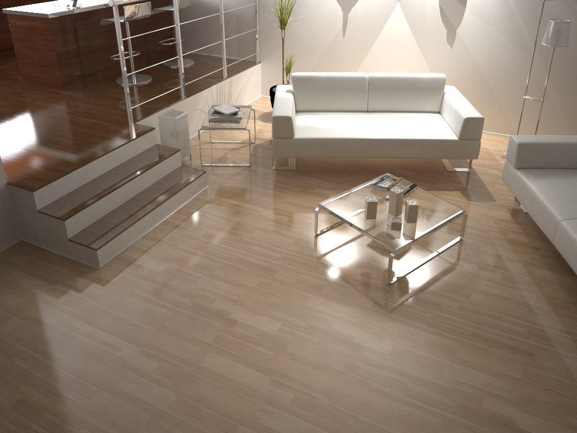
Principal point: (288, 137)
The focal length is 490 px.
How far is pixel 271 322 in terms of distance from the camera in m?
2.76

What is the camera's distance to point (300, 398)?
7.60 ft

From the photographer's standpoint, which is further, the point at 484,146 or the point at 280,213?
the point at 484,146

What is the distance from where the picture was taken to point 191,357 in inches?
100

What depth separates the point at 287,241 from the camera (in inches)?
137

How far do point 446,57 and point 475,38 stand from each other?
337 millimetres

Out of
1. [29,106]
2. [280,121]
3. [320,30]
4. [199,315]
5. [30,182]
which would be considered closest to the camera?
[199,315]

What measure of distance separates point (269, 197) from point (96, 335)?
1.72 m

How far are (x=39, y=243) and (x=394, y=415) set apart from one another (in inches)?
100

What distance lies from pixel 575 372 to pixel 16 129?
4.29 meters

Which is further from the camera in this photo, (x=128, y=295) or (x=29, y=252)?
(x=29, y=252)

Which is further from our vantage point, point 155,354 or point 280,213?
point 280,213

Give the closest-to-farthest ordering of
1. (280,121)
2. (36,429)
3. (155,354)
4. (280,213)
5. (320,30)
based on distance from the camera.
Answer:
1. (36,429)
2. (155,354)
3. (280,213)
4. (280,121)
5. (320,30)

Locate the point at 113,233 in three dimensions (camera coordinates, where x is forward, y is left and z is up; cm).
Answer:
(330, 117, -64)

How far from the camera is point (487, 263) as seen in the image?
3.24 m

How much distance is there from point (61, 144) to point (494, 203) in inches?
136

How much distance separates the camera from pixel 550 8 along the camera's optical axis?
15.1 ft

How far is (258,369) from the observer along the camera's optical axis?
247 cm

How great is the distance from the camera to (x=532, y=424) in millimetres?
2197

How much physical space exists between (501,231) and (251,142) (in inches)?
97.6

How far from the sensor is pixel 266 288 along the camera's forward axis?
3.02m

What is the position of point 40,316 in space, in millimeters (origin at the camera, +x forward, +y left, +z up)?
(2810, 1413, -1016)

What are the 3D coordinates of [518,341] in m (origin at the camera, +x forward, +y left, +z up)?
(2.63, -1.23, -1.09)
